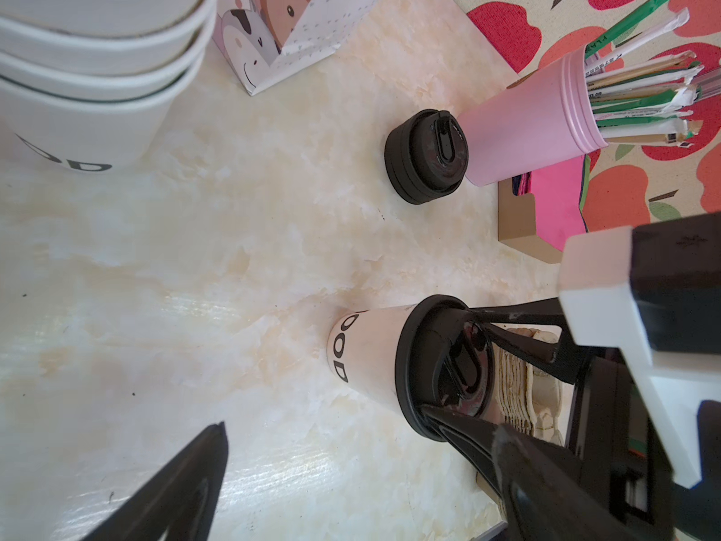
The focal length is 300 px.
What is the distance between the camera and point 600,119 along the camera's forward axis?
308 millimetres

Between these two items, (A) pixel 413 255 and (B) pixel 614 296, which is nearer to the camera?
(B) pixel 614 296

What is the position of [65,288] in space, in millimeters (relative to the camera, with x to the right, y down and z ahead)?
(-167, 9, 171)

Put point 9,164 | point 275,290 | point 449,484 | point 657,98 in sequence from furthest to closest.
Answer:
1. point 449,484
2. point 657,98
3. point 275,290
4. point 9,164

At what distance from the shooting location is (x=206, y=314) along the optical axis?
0.215 m

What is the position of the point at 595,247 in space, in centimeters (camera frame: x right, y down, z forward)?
(7.4, -0.7, 9.6)

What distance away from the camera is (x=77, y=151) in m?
0.141

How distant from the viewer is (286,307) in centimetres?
25.2

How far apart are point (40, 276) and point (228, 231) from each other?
103 mm

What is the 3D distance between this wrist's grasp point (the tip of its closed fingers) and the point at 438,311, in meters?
0.119

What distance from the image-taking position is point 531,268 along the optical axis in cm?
54.5

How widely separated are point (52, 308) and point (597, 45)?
507mm

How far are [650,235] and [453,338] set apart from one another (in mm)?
113

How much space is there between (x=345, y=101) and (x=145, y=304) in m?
0.247

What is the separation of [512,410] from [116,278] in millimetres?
398

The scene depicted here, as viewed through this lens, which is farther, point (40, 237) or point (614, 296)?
point (40, 237)

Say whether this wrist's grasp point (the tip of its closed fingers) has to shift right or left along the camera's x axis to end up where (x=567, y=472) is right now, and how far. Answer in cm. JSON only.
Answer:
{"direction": "right", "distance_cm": 8.4}

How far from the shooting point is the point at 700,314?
81 millimetres

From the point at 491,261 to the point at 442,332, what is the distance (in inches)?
12.44

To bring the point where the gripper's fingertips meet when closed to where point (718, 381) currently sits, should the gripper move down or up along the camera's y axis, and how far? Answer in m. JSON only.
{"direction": "up", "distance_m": 0.020}

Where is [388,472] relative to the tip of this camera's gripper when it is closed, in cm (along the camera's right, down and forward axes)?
(2.8, 14.1, 21.1)

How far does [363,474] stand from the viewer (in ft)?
0.945

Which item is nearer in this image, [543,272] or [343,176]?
[343,176]

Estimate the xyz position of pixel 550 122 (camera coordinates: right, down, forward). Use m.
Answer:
(0.211, -0.154, 0.334)

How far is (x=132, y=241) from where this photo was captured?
191 mm

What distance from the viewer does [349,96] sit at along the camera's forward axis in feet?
1.017

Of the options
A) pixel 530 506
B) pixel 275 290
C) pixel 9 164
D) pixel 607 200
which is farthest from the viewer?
pixel 607 200
